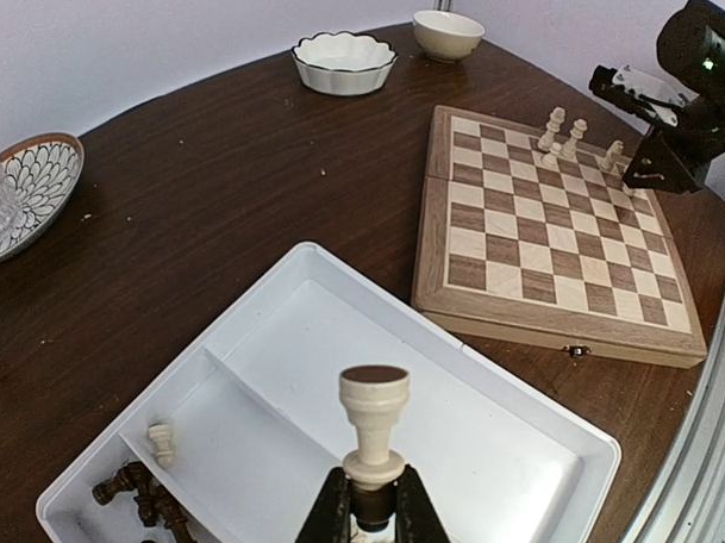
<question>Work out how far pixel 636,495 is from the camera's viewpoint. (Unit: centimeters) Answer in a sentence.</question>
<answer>The image puts pixel 636,495 at a depth of 22.1 cm.</answer>
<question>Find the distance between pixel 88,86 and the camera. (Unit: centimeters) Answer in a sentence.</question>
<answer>The depth of pixel 88,86 is 41.1 cm.</answer>
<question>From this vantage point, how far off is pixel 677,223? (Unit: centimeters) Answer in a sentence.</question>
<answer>Pixel 677,223 sits 40.9 cm from the camera.</answer>
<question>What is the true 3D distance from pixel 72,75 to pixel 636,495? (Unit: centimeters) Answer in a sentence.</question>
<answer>The distance separating pixel 72,75 and pixel 636,495 is roughly 74.2 cm.</answer>
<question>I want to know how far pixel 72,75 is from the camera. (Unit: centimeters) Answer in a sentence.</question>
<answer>The camera sees pixel 72,75 at a depth of 38.4 cm.</answer>
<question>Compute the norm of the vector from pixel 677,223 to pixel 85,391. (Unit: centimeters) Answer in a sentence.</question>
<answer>Measured point to point, pixel 677,223 and pixel 85,391 are 66.1 cm apart.</answer>
